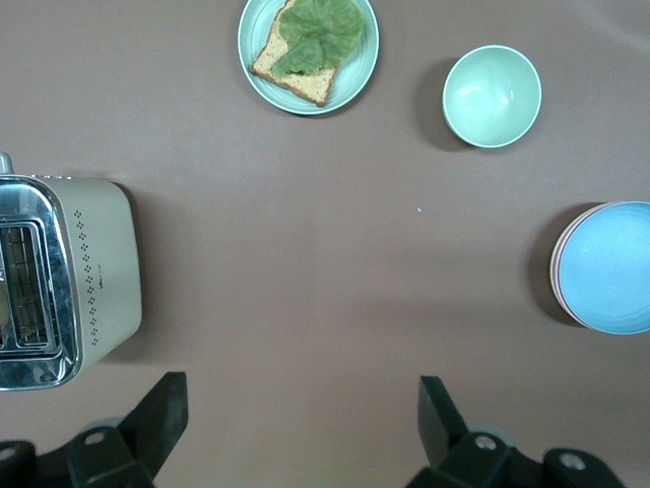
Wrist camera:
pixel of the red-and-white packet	not in frame
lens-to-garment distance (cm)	garment not visible
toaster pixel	(63, 282)
